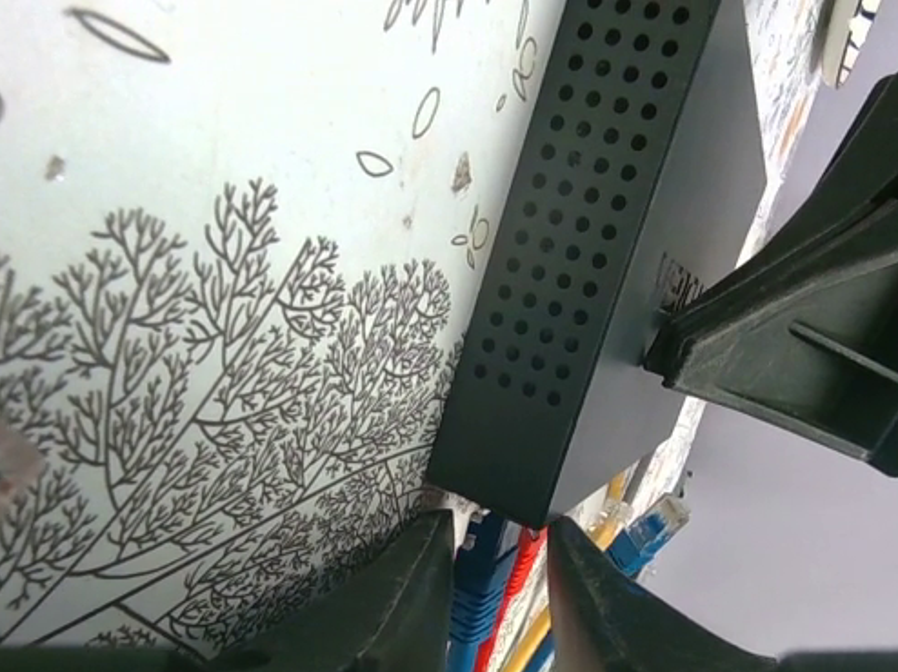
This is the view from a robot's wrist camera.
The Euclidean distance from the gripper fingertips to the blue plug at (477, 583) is 1.4 centimeters.
